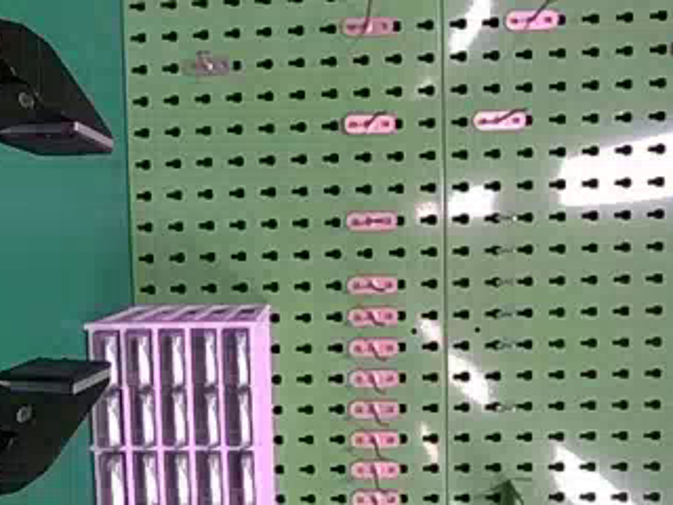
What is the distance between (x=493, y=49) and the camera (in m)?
0.703

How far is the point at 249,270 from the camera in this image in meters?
0.707

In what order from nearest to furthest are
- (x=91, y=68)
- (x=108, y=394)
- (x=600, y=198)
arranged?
1. (x=108, y=394)
2. (x=91, y=68)
3. (x=600, y=198)

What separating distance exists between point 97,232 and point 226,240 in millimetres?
200

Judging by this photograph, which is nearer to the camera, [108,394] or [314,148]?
[108,394]

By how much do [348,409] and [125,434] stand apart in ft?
1.086

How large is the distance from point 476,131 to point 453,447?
49.5 cm

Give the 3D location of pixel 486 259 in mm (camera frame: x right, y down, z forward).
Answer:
(231, 12, 719)

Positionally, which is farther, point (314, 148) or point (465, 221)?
point (465, 221)

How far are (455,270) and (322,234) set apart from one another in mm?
213

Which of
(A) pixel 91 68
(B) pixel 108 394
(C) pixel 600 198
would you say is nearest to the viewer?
(B) pixel 108 394

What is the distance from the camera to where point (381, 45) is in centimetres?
69.9

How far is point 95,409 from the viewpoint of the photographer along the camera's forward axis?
552 millimetres

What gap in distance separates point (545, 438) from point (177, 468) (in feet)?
1.837

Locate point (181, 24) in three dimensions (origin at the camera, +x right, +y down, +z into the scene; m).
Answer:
(-0.240, -0.354, 0.687)

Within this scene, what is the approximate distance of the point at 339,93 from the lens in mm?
699

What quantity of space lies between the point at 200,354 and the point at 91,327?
144 mm

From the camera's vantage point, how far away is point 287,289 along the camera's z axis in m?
0.711

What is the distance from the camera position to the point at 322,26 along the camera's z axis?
694 mm

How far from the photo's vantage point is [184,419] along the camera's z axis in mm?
559

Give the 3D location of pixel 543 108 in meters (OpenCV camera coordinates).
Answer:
(0.313, -0.219, 0.712)

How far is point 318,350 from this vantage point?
717mm
